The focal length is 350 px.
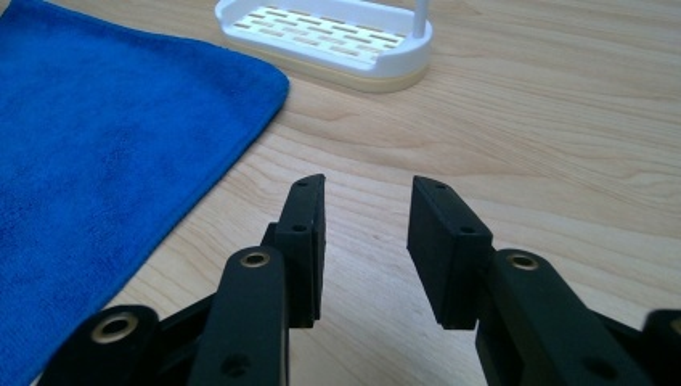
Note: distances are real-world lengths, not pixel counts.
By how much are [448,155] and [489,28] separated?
14.5 centimetres

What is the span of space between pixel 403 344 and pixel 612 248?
10.2 centimetres

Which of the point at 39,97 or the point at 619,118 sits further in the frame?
the point at 39,97

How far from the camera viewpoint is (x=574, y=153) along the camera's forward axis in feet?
0.607

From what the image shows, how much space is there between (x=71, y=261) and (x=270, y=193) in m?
0.095

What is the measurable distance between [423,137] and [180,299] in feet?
0.485

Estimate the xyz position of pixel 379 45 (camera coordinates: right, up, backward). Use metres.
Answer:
(0.027, 0.100, -0.238)

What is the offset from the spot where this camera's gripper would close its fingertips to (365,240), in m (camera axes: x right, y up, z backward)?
(0.003, -0.015, -0.048)

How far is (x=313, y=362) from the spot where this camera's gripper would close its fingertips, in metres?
0.062

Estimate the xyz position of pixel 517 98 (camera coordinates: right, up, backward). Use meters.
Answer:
(0.111, 0.058, -0.215)

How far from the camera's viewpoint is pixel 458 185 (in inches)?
6.94

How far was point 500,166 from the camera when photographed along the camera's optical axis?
0.183 meters

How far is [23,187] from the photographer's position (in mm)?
189

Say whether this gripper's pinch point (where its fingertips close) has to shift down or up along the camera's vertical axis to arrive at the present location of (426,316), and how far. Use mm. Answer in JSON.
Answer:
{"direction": "down", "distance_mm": 42}

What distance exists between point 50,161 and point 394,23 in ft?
0.766

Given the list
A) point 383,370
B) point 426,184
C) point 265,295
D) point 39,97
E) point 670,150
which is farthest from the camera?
point 39,97

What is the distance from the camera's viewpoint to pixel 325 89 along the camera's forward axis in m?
0.232

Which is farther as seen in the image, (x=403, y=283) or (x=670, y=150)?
(x=670, y=150)

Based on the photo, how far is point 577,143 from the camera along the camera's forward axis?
189mm

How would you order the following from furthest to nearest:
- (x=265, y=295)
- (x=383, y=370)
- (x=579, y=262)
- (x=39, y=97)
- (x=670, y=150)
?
(x=39, y=97)
(x=670, y=150)
(x=579, y=262)
(x=383, y=370)
(x=265, y=295)

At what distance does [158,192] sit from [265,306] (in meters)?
0.150

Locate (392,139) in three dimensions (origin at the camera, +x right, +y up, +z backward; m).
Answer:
(0.030, 0.031, -0.200)

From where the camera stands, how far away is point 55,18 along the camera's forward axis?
29.6 centimetres

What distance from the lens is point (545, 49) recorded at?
0.247m

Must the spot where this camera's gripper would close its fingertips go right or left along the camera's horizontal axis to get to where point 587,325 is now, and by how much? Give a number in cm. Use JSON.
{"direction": "right", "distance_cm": 3.0}

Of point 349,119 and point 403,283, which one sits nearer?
point 403,283

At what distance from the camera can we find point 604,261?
0.147 meters
